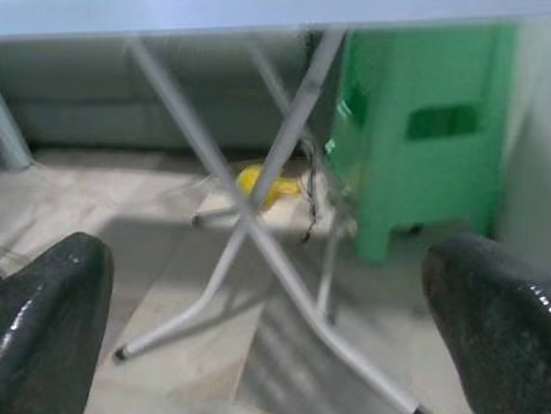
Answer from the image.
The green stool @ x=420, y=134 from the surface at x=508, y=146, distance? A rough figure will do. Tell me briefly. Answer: Around 8 inches.
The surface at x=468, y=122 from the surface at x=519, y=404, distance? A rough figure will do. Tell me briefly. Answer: Around 44 inches.
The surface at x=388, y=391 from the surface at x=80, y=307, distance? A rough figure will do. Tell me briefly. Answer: Around 34 inches.
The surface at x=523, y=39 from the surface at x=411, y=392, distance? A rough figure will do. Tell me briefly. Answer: Around 28 inches.
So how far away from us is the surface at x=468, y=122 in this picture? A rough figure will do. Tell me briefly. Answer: About 43 inches.
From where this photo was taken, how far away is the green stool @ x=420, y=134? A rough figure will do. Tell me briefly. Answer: 43 inches.
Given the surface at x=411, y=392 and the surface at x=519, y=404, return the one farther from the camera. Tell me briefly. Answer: The surface at x=411, y=392.
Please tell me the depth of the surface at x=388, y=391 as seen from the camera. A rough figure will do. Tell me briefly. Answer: 34 inches.
